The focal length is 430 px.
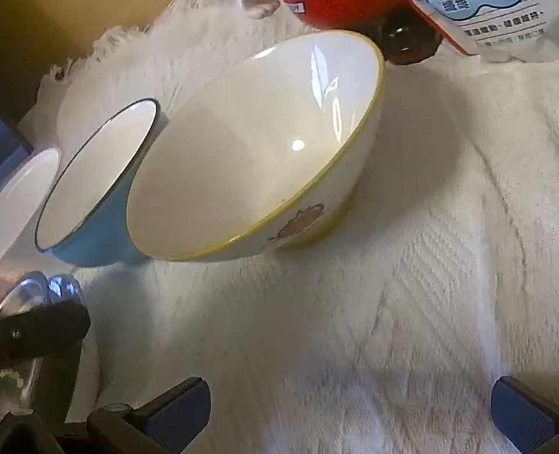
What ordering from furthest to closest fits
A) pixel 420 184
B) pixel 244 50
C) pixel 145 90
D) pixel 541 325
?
pixel 145 90 > pixel 244 50 > pixel 420 184 > pixel 541 325

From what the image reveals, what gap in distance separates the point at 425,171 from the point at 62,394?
9.22 inches

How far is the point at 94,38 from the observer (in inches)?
18.57

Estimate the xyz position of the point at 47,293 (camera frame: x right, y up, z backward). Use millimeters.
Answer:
(-157, -39, -260)

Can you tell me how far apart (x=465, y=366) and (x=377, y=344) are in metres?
0.040

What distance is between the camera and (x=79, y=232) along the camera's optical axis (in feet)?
0.845

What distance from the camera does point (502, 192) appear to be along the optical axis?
181 mm

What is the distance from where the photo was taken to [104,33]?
46.2cm

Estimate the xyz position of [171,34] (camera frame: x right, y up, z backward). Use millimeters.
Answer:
(-116, 197, -405)

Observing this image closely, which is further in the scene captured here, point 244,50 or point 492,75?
point 244,50

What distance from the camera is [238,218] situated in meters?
0.261

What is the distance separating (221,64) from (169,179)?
0.173 metres

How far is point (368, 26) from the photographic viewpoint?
27.6cm

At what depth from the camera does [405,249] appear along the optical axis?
0.641 ft

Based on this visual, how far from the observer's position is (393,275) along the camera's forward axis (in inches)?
7.50

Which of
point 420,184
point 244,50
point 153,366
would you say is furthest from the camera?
point 244,50

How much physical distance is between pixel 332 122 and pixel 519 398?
0.588ft

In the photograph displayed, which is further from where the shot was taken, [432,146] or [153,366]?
[153,366]

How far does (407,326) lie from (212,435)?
10.8cm

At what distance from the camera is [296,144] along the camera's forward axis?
26.5 cm

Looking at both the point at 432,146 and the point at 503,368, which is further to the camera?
the point at 432,146

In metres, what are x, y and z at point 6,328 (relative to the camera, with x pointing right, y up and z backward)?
(-0.111, -0.036, -0.145)

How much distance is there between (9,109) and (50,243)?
0.342 m
